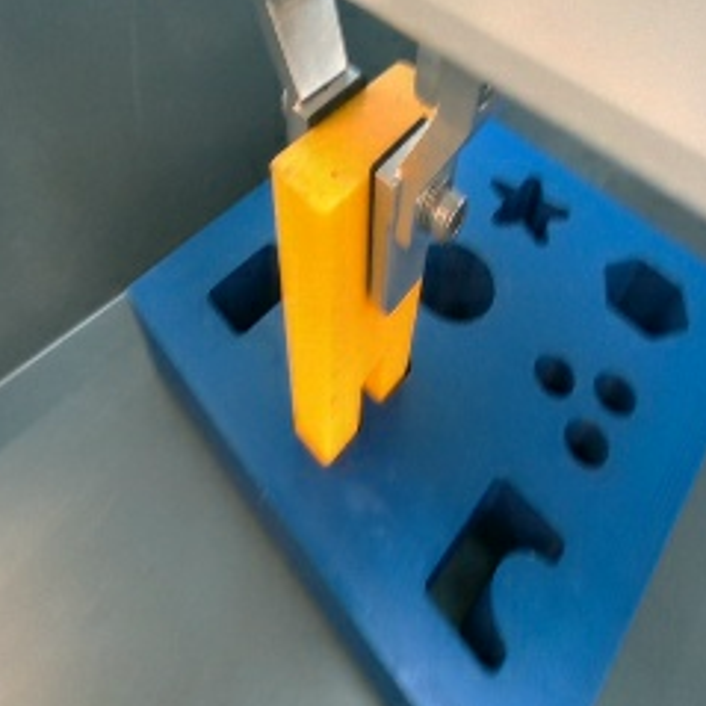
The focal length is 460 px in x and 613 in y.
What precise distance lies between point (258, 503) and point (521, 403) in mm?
120

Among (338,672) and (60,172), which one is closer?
(338,672)

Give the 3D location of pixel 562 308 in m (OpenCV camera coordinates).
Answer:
(0.103, -0.016, 0.230)

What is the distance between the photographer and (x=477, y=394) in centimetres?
20.5

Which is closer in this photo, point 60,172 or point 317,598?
point 317,598

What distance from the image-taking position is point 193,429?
24.6 centimetres

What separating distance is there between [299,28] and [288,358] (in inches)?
4.56

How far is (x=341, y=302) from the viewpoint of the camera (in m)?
0.134

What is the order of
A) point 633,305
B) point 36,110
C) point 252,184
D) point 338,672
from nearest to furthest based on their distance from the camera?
point 338,672, point 36,110, point 633,305, point 252,184

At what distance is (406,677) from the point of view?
15.3cm

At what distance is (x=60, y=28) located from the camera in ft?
0.732

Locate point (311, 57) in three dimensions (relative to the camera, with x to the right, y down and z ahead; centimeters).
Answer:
(-1.1, -5.8, 11.9)

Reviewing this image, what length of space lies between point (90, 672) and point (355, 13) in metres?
0.346

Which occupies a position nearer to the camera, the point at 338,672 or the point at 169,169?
the point at 338,672

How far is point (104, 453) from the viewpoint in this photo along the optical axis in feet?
0.777

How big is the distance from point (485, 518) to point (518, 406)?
4.2 centimetres

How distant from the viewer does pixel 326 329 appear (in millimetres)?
137

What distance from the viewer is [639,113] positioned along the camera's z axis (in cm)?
6.3

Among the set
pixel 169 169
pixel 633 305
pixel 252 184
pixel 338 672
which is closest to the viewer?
pixel 338 672

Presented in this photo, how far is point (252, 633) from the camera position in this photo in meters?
0.202

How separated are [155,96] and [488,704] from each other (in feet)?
0.916

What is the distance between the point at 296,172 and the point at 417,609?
0.389 ft

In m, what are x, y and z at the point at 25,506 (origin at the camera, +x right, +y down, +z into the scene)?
(-0.163, 0.057, 0.222)
